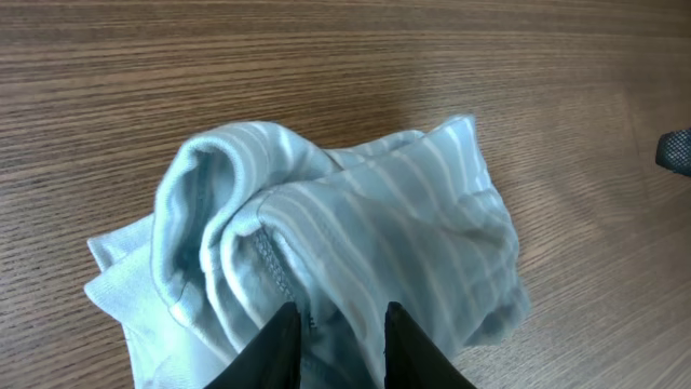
lens-to-point at <576, 56> distance - 25.8 cm
closer one (the point at <557, 312>, the point at <116, 327>) - the point at <116, 327>
far object the point at <46, 26> vs the point at <187, 304> - the point at <46, 26>
the point at <187, 304>–the point at <46, 26> distance - 11.3 cm
Distance (the point at <193, 170>, the point at <71, 242>) - 6.6 cm
